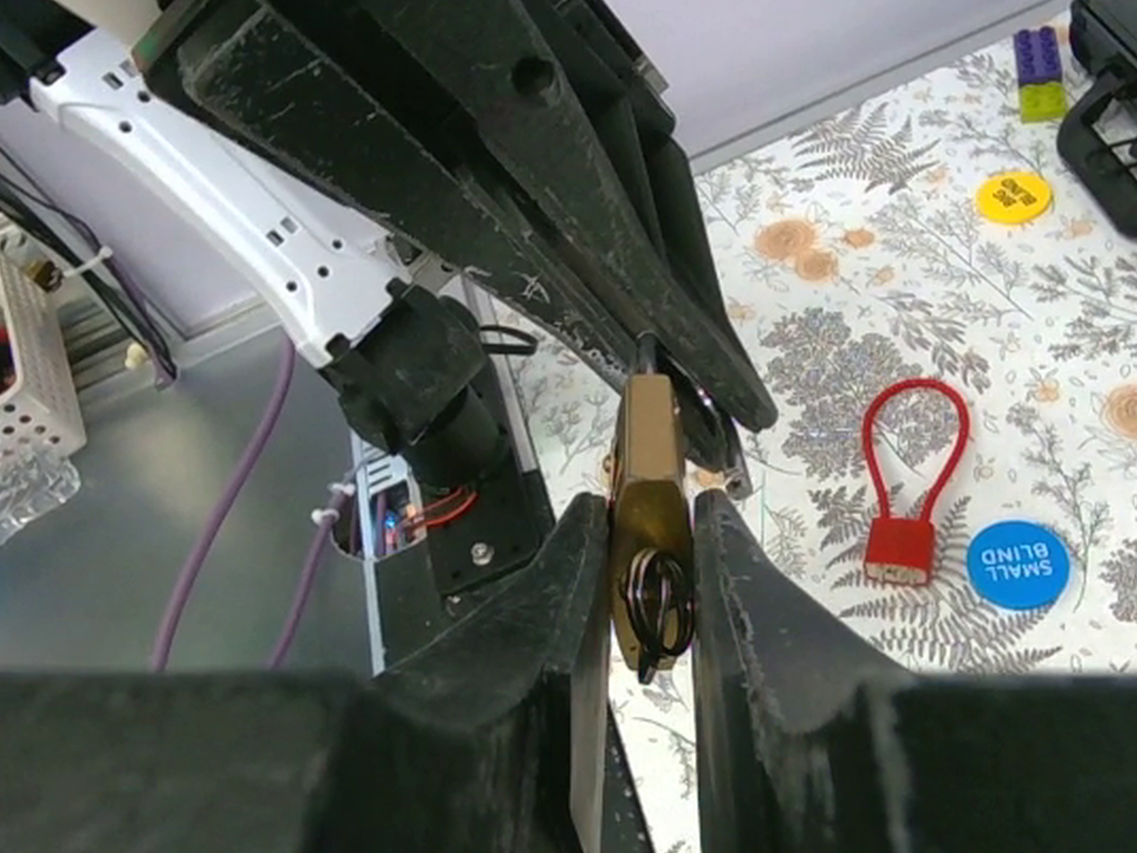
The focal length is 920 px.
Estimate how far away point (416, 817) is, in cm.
4.1
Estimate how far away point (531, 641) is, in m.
0.084
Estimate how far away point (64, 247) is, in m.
0.734
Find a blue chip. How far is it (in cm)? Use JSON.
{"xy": [1015, 563], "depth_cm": 47.1}
